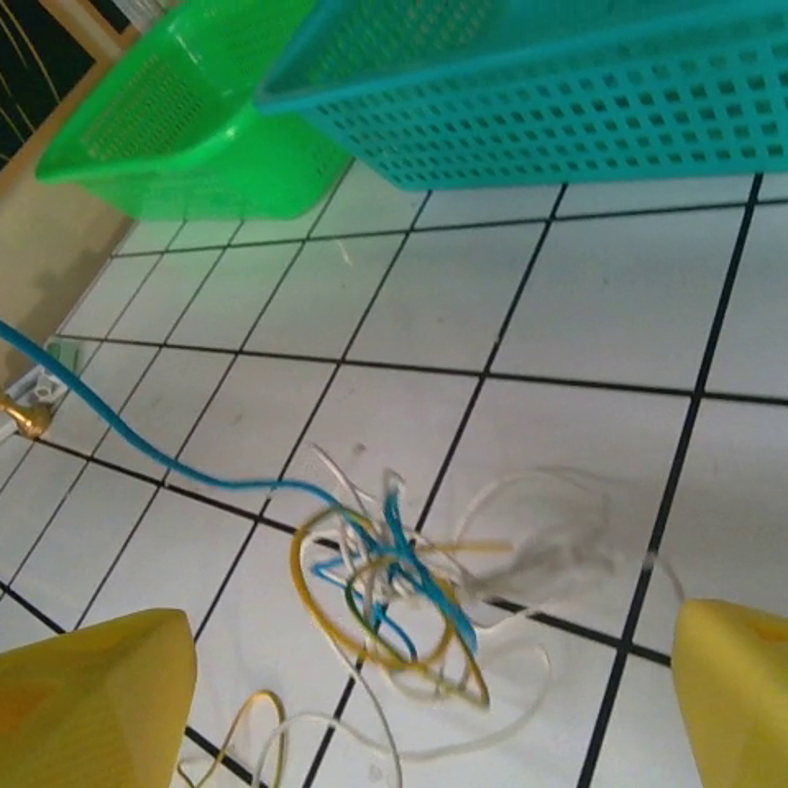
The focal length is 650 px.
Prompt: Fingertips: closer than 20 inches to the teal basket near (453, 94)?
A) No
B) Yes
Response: B

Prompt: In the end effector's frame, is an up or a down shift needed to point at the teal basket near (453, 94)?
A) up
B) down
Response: A

